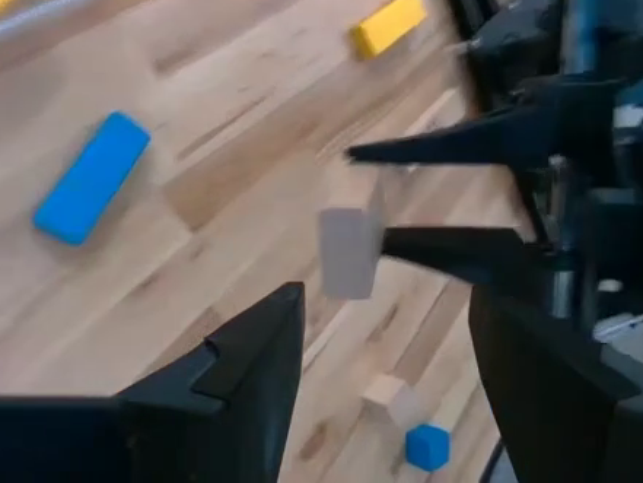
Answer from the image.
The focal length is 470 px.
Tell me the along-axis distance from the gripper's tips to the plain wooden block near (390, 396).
Around 238 millimeters to go.
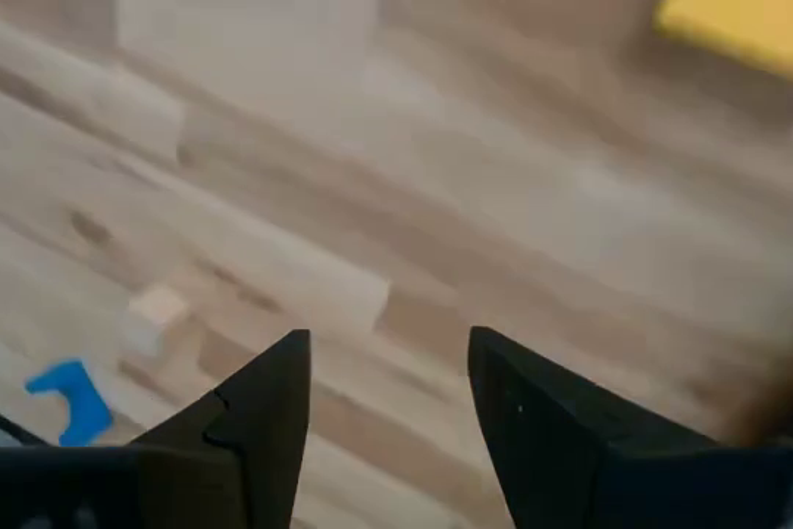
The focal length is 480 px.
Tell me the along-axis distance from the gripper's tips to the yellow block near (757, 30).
Around 94 millimeters to go.
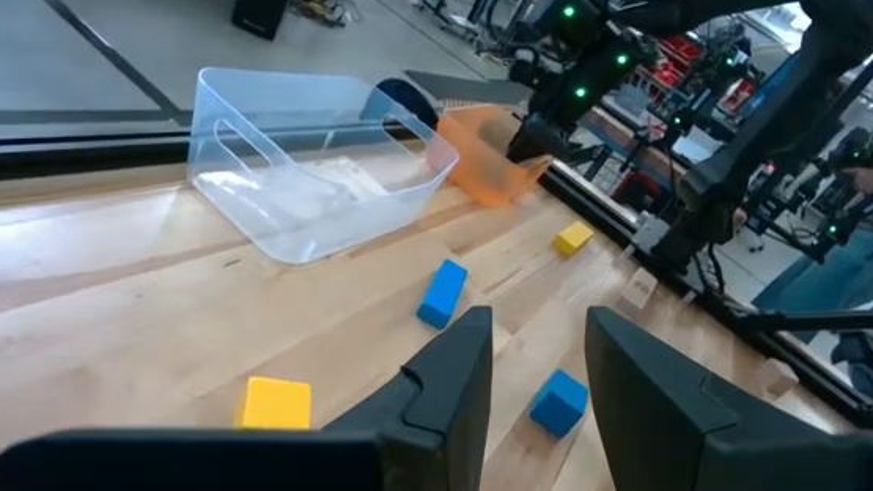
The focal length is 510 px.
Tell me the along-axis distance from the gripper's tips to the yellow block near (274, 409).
Around 103 millimeters to go.
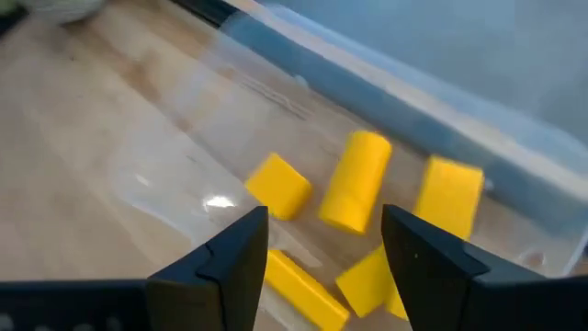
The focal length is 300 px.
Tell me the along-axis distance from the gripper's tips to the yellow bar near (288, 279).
Around 42 millimeters to go.
